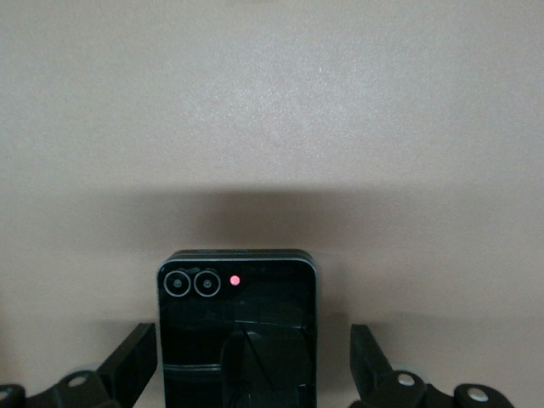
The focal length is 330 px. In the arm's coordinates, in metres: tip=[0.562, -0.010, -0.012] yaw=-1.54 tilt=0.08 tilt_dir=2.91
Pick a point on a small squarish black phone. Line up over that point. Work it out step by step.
Small squarish black phone: at (238, 327)
Going straight down, the gripper lands at: (253, 332)
Gap right in the image ≈ -0.004 m
Gap up in the image ≈ 0.016 m
Image right, in the arm's axes = (cos(yaw), sin(yaw)) = (cos(-1.54), sin(-1.54)) = (0.031, -1.000)
Image up, in the arm's axes = (-sin(yaw), cos(yaw)) = (1.000, 0.031)
Move = gap right · image right + gap up · image up = -0.004 · (0.031, -1.000) + 0.016 · (1.000, 0.031) = (0.016, 0.004) m
New position = tip + move = (0.562, -0.010) + (0.016, 0.004) = (0.578, -0.006) m
Length of the move = √(0.016² + 0.004²) = 0.016 m
Lined up before moving (within 0.02 m)? 0.016 < 0.02, so yes
